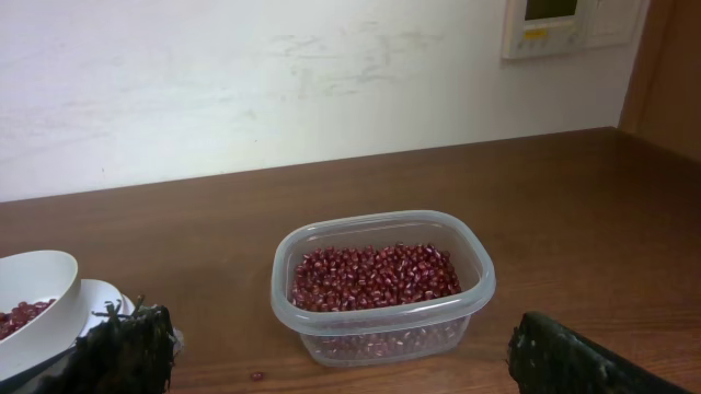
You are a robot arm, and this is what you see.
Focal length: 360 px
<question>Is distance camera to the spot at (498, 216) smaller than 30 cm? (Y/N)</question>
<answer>N</answer>
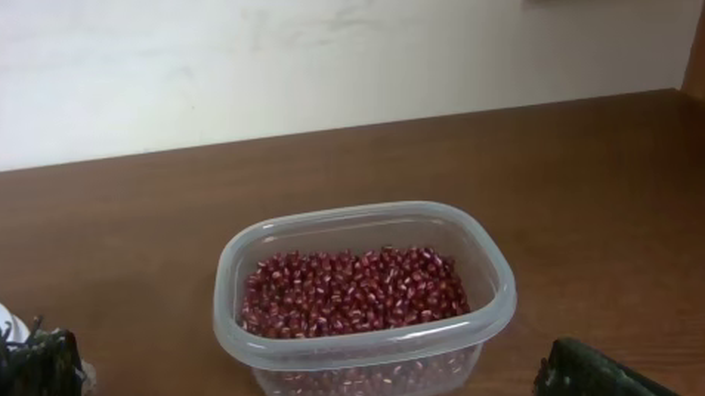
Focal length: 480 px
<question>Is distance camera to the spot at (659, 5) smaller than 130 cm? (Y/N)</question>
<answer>Y</answer>
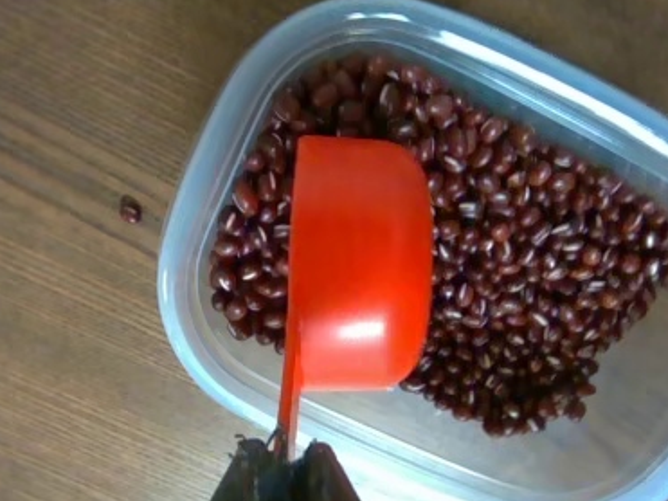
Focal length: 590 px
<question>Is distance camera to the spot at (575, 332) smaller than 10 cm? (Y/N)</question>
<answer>N</answer>
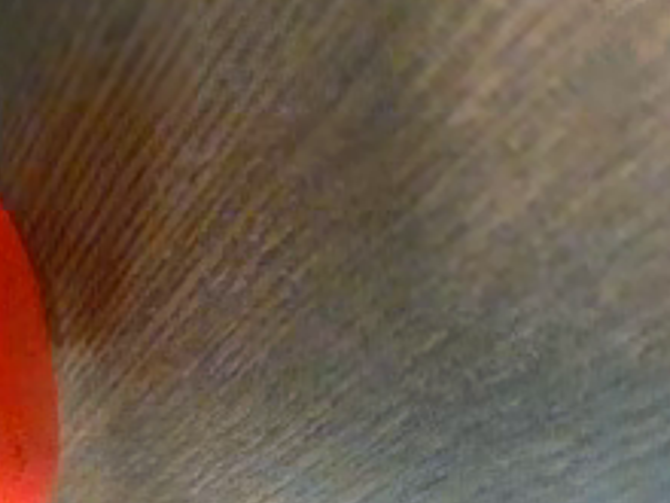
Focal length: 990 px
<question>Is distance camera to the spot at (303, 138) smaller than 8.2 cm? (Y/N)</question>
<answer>N</answer>
